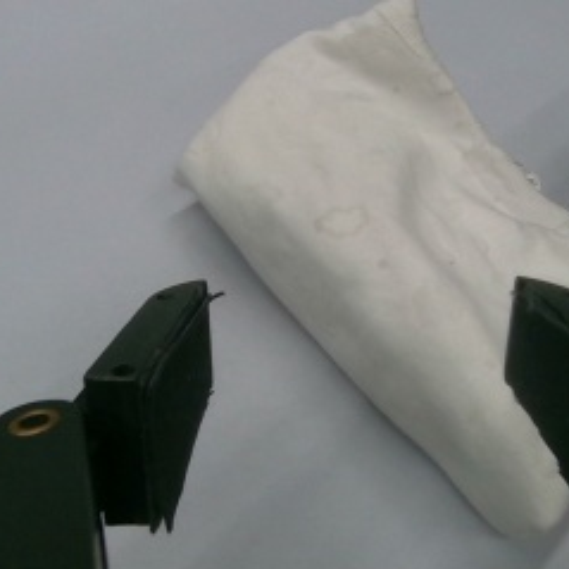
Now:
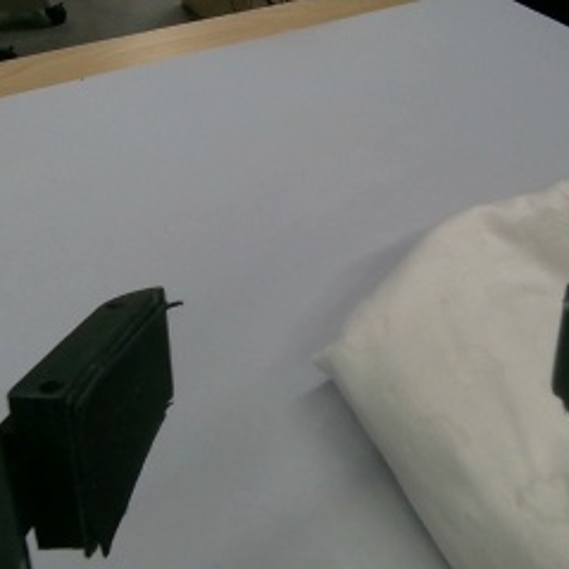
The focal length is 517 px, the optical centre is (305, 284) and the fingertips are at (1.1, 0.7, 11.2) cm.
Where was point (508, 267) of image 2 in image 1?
[336, 81]
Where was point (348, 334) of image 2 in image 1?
[195, 143]
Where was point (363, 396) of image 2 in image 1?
[221, 202]
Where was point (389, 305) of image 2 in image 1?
[229, 116]
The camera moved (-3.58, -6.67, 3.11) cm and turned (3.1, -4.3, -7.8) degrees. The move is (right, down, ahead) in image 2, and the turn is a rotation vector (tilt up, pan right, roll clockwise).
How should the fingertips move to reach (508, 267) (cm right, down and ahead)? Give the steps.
Match in image 1: (336, 81)
Lens distortion: small
Corrected for the turn = (336, 81) rotated by (-3.1, 4.3, 7.8) degrees = (399, 119)
Shift in y = 119 - 267 = -148 px
Pixels from centre = 119 - 284 = -165 px
Depth = (focal length × move down - pixels from centre × move ahead) / shift = (517 × (-6.67) - (-165) × 3.11) / (-148) = (-3448.39 - (-513.15)) / (-148) = -2935.24 / (-148) = 19.8 cm
Right of the camera = (x - centre x) × depth / focal length = (508 - 305) × 19.8 / 517 = 7.8 cm
Down from the camera = (y - centre y) × depth / focal length = (267 - 284) × 19.8 / 517 = -0.7 cm
From the fingertips = (right, down, depth) - fingertips = (7.8, -0.7, 19.8) - (1.1, 0.7, 11.2) = (6.7, -1.4, 8.6) cm
If I closed now, would that point be between the fingertips? no
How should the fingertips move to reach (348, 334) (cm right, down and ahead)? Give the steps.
Match in image 1: (195, 143)
Lens distortion: small
Corrected for the turn = (195, 143) rotated by (-3.1, 4.3, 7.8) degrees = (254, 163)
Shift in y = 163 - 334 = -171 px
Pixels from centre = 163 - 284 = -121 px
Depth = (focal length × move down - pixels from centre × move ahead) / shift = (517 × (-6.67) - (-121) × 3.11) / (-171) = (-3448.39 - (-376.31)) / (-171) = -3072.08 / (-171) = 18.0 cm
Right of the camera = (x - centre x) × depth / focal length = (348 - 305) × 18.0 / 517 = 1.5 cm
Down from the camera = (y - centre y) × depth / focal length = (334 - 284) × 18.0 / 517 = 1.7 cm
From the fingertips = (right, down, depth) - fingertips = (1.5, 1.7, 18.0) - (1.1, 0.7, 11.2) = (0.4, 1.0, 6.8) cm
If I closed now, would that point be between the fingertips? no
